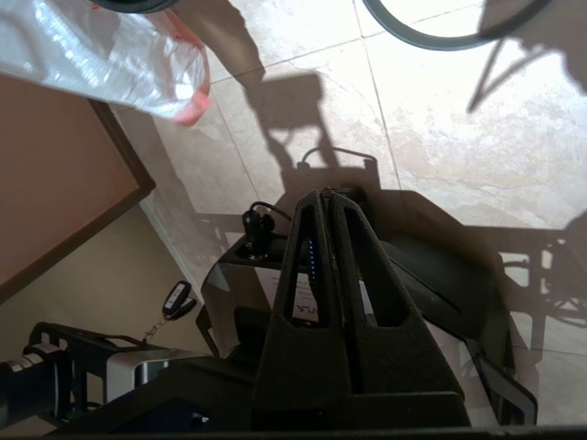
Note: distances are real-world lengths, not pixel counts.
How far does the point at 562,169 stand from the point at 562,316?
0.280 metres

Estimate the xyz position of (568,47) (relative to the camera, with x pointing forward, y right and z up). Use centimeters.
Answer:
(44.1, 31.0, 19.5)

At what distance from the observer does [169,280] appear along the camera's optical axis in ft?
3.566

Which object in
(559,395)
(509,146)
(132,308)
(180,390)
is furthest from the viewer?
(132,308)

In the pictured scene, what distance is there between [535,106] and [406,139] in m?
0.172

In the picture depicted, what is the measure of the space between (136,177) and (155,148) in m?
0.089

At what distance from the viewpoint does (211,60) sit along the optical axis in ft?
2.280

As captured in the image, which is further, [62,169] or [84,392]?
[62,169]

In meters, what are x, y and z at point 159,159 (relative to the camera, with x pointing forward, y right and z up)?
(0.913, -0.310, 0.138)

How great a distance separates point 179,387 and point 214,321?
0.945ft

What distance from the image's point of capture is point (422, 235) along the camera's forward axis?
686 millimetres

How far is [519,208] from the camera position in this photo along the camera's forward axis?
0.581 meters

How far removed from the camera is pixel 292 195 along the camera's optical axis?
0.779m

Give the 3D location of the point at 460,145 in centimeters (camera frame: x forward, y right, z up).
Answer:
(56.6, 23.8, 10.7)

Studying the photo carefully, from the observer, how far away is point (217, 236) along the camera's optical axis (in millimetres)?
968

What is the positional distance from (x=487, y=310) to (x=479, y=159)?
21.3 centimetres

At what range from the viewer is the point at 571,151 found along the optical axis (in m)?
0.504

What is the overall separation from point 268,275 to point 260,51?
36.1 centimetres

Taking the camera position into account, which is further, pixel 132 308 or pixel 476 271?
pixel 132 308

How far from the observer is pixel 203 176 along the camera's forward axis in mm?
870

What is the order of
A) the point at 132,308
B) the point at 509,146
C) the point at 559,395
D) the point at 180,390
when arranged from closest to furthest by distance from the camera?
the point at 180,390
the point at 509,146
the point at 559,395
the point at 132,308

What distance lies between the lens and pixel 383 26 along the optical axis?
1.712 ft

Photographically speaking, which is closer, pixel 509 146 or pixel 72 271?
pixel 509 146
